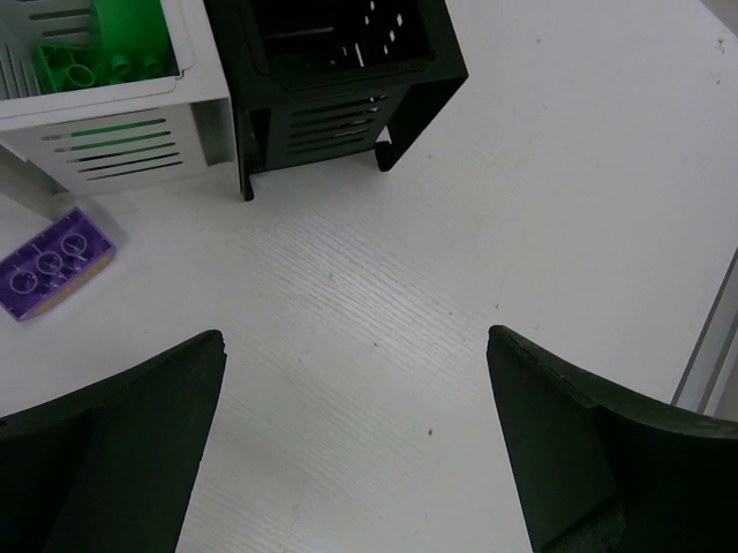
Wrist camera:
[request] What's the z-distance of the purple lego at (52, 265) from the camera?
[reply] 10.2 inches
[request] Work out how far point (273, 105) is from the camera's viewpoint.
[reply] 7.3 inches
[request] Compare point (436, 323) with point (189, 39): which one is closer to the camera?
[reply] point (189, 39)
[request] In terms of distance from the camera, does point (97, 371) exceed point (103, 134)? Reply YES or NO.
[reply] YES
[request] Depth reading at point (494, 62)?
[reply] 14.6 inches
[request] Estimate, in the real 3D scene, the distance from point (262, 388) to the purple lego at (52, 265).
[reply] 5.6 inches
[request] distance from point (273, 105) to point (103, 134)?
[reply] 3.1 inches
